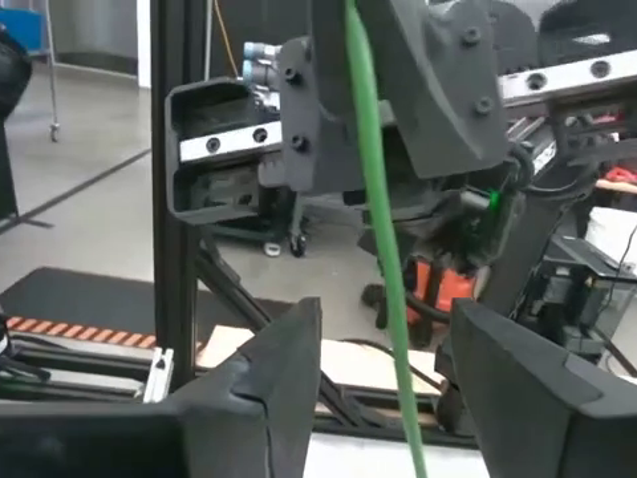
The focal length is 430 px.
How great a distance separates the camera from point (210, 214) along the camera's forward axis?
0.169 m

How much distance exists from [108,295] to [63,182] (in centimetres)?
156.0

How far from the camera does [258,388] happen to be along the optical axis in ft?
0.202

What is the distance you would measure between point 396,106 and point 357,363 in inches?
22.97

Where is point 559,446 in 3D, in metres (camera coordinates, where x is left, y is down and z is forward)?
(-0.034, 0.030, 0.058)

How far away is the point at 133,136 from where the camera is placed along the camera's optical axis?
14.933 feet

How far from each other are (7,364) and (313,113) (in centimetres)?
57.7

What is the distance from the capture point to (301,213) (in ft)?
8.981

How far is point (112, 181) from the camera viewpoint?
3.421m

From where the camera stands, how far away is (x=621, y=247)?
2184 millimetres

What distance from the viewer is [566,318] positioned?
2.072 metres

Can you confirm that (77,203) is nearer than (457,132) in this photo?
No

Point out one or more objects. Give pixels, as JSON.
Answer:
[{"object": "stem", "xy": [384, 250]}]

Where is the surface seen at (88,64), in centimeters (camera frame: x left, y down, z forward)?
(260.6, -198.4, 500.6)

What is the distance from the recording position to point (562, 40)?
14.1cm

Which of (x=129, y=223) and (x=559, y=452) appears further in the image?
(x=129, y=223)

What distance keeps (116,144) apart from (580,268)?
160.13 inches

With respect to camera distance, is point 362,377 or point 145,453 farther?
point 362,377
